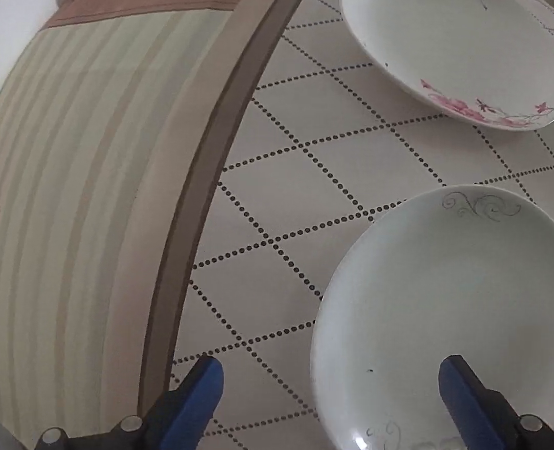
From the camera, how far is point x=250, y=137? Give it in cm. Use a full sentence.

From the viewpoint of this photo, point x=250, y=137 is 21.2 centimetres away.

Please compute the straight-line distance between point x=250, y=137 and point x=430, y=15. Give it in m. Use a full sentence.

As the crow flies, point x=250, y=137 to point x=430, y=15 is 0.206 metres.

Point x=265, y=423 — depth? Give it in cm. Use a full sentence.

The range from the camera to point x=265, y=423 is 17.8 centimetres.

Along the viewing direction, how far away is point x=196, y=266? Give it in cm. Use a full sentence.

The range from the camera to point x=196, y=266 is 20.0 centimetres.

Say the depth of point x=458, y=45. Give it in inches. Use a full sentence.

Measured from the camera, point x=458, y=45 is 8.3 inches away.

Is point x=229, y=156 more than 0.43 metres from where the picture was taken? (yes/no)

No.

